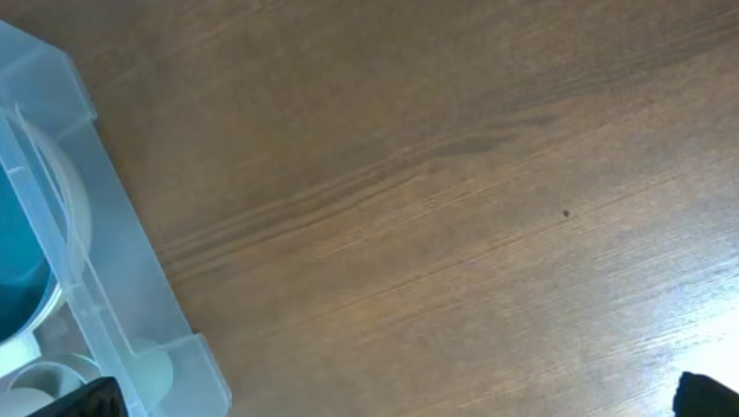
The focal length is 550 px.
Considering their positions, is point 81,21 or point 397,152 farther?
point 81,21

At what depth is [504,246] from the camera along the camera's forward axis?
42.0 cm

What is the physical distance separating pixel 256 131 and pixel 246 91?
3.4cm

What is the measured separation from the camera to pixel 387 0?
1.405 feet

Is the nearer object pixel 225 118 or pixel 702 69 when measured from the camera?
pixel 702 69

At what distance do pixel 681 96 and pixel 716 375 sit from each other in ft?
0.689

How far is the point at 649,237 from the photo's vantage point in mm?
401

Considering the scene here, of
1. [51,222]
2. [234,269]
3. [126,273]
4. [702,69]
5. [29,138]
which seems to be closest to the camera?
[51,222]

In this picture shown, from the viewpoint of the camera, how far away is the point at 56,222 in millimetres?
340

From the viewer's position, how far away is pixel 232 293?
46.0cm

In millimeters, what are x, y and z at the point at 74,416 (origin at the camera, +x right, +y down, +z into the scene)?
(-45, 32, 84)

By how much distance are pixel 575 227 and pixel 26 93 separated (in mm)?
417

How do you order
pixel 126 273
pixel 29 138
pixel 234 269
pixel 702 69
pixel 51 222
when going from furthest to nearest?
pixel 234 269 > pixel 126 273 > pixel 702 69 > pixel 29 138 > pixel 51 222

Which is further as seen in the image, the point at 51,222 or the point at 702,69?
the point at 702,69

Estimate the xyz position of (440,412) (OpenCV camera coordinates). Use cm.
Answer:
(5.7, 16.3, 43.4)

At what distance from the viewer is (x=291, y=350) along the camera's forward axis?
1.488ft

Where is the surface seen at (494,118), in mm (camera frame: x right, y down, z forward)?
(97, -69, 417)

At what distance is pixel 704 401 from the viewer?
0.081 m

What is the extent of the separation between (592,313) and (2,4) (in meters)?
0.562

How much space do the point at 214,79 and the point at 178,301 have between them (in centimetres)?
18.9

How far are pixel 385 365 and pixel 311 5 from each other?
295 mm

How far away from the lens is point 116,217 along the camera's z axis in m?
0.451

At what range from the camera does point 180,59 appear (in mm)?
460
